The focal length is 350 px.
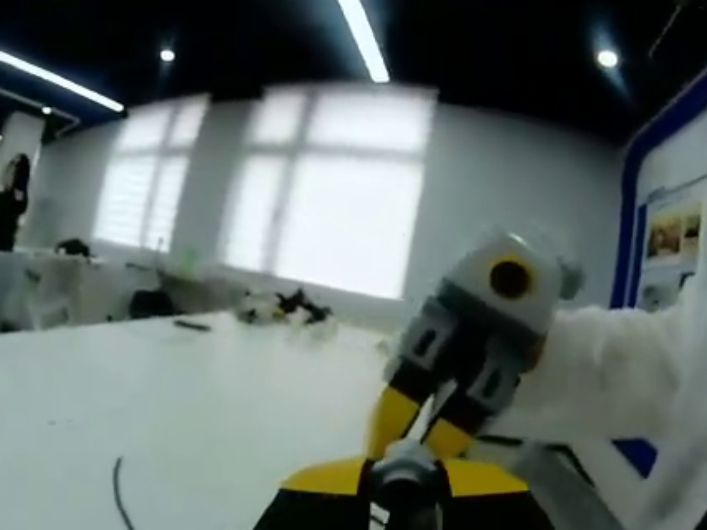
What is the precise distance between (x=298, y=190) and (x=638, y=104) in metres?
3.02

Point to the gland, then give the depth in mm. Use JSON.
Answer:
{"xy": [403, 473], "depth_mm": 93}

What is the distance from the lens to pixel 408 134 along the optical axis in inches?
105.67

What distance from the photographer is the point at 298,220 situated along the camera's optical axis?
2.84 m

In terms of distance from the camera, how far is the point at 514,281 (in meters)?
0.20

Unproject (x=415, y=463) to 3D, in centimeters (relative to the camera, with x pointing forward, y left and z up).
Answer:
(9.6, -1.8, -6.2)

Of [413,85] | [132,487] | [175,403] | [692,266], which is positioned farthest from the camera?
[413,85]

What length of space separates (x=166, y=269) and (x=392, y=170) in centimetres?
216.2

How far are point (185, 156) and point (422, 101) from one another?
2322mm

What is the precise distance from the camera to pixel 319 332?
1.82 meters

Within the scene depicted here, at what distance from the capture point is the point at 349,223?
2741mm

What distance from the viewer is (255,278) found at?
2882mm

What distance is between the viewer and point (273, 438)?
0.63 meters

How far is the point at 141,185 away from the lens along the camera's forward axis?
3.29 m

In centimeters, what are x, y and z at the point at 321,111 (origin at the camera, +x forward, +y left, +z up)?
(286.7, 31.3, 134.9)

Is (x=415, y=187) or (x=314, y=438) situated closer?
(x=314, y=438)

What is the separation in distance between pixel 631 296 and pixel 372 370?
1.91 metres

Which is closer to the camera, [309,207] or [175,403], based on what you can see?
[175,403]
